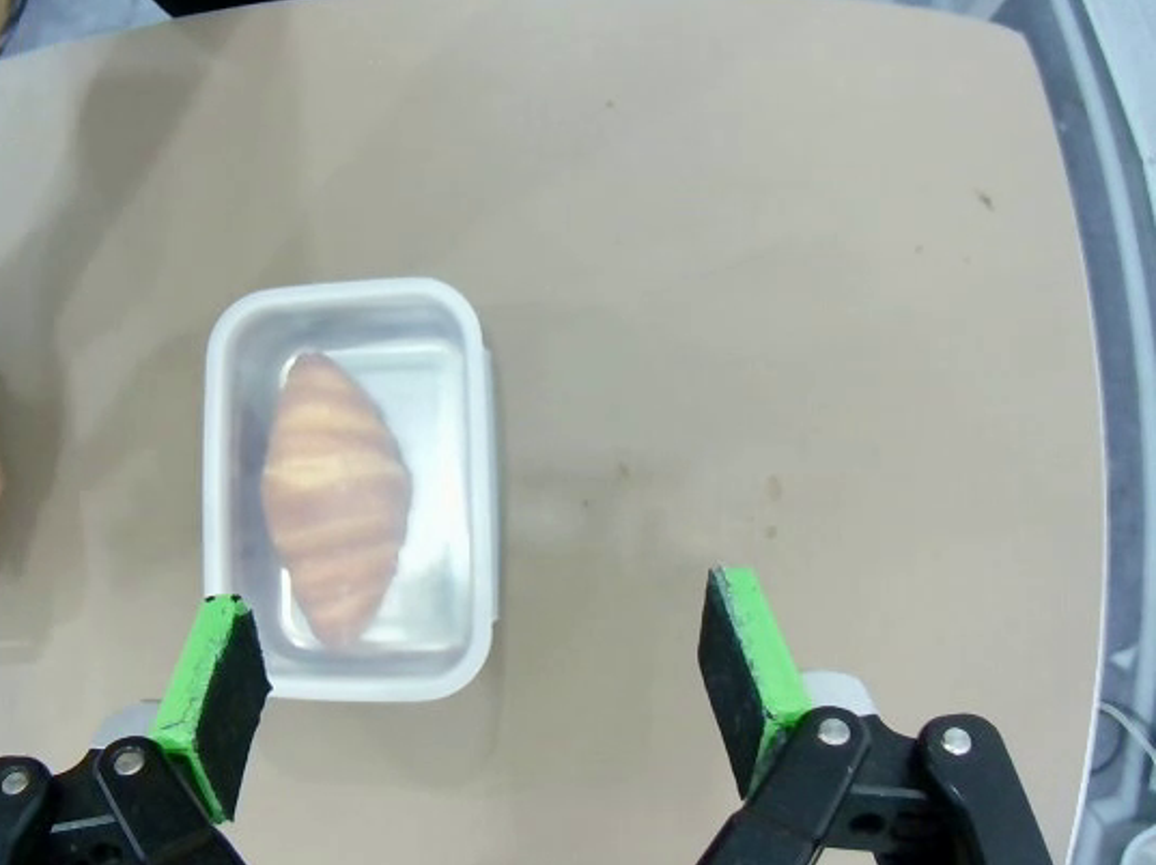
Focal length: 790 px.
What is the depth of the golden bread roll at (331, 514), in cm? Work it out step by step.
Real span ~ 12.5 cm
Edges: (312, 631), (354, 380)
Apparent span = sqrt((354 - 312)**2 + (631 - 380)**2) = 254 px
Distance from the camera = focal length * real span / apparent span = 790 * 12.5 / 254 = 38.9 cm
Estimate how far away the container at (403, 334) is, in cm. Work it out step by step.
Real span ~ 19.5 cm
Edges: (345, 282), (354, 699)
Apparent span = sqrt((354 - 345)**2 + (699 - 282)**2) = 417 px
Distance from the camera = focal length * real span / apparent span = 790 * 19.5 / 417 = 36.9 cm
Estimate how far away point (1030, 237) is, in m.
0.375
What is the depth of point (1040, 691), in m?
0.342
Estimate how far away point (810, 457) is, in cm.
37.9
